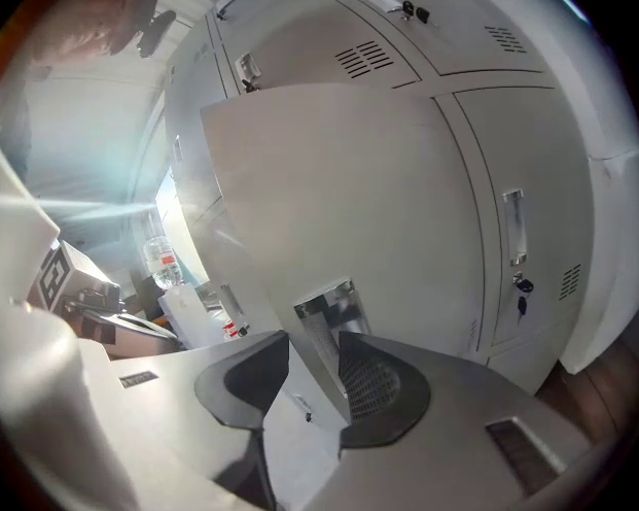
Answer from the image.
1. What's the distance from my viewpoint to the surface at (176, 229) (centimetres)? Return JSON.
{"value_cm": 184.3}
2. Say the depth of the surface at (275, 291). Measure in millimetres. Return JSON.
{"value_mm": 100}
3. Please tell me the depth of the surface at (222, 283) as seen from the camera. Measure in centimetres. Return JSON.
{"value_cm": 37.3}
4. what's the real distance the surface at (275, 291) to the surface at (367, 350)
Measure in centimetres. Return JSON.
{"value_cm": 6.7}
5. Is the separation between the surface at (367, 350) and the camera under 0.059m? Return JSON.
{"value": false}
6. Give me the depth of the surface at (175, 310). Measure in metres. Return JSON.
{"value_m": 0.934}
